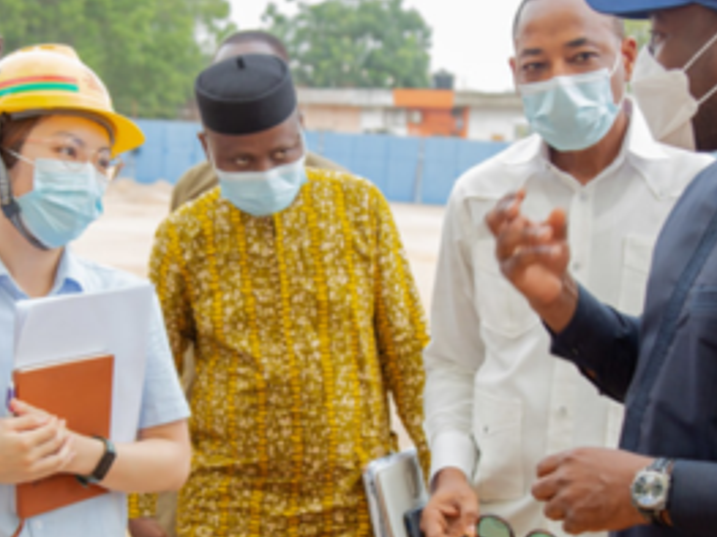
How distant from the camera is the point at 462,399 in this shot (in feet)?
10.2

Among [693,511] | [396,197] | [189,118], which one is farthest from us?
[189,118]

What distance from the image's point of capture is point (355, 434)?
10.4 ft

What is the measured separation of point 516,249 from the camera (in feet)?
7.31

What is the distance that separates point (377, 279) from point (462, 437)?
54 cm

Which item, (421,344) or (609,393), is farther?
(421,344)

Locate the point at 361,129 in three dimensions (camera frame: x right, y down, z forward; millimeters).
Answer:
(89, -6413, 52107)

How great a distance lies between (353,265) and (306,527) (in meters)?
0.75

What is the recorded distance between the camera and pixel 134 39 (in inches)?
1643

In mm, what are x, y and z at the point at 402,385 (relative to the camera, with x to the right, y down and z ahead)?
(124, 345, 3349)

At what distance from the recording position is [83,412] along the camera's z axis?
2.30 metres

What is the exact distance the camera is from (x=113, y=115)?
2.56 metres

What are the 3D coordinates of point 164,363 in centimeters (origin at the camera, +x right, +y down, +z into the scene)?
(-44, 22, 255)

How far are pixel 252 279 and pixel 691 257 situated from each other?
1.34m

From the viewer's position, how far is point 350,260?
10.7 ft

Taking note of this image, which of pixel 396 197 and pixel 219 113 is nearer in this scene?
pixel 219 113

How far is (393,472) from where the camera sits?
3.03 m

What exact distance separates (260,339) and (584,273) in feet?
2.95

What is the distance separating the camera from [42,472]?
2.16 m

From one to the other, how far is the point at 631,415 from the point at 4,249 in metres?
1.39

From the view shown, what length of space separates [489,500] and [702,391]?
1112mm

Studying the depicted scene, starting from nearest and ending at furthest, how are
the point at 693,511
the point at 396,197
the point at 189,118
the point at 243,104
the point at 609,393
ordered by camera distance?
the point at 693,511
the point at 609,393
the point at 243,104
the point at 396,197
the point at 189,118

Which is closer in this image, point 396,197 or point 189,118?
point 396,197
